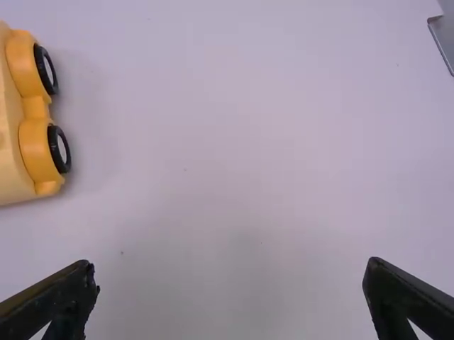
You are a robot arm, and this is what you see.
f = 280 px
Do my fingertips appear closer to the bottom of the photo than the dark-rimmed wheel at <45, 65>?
Yes.
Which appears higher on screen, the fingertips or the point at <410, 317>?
The fingertips are higher in the photo.
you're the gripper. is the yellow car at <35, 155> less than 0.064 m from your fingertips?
No.
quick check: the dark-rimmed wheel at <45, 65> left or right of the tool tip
From what I can see, left.
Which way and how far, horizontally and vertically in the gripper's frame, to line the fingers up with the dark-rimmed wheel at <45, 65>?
Go 0.098 m to the left and 0.061 m up.
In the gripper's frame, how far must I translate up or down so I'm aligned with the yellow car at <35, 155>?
The up/down move of the end effector in its own frame that lines it up with the yellow car at <35, 155> is 0.024 m up.
